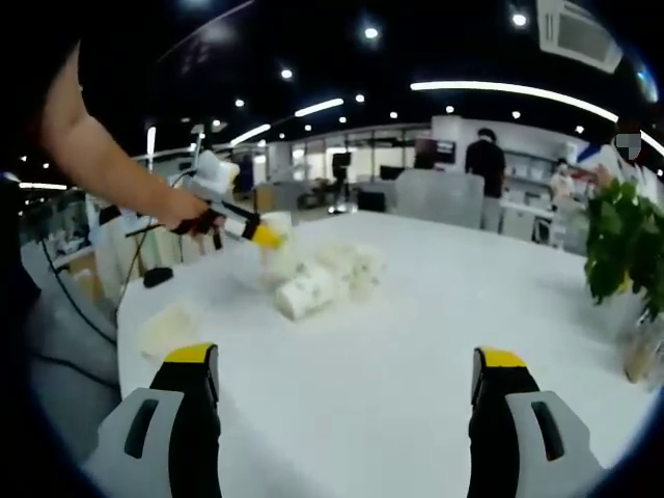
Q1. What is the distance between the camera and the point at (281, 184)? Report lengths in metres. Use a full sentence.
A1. In this image, the depth of the point at (281, 184) is roughly 5.488m.

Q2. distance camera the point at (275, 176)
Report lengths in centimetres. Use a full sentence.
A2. In this image, the depth of the point at (275, 176) is roughly 547.5cm.

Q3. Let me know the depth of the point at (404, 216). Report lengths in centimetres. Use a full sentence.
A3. The camera is separated from the point at (404, 216) by 112.4cm.

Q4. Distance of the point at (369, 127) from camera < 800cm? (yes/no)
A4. yes

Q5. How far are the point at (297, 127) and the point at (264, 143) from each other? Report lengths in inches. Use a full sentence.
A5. distance from the point at (297, 127) to the point at (264, 143) is roughly 39.3in

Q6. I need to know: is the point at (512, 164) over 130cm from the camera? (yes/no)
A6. yes

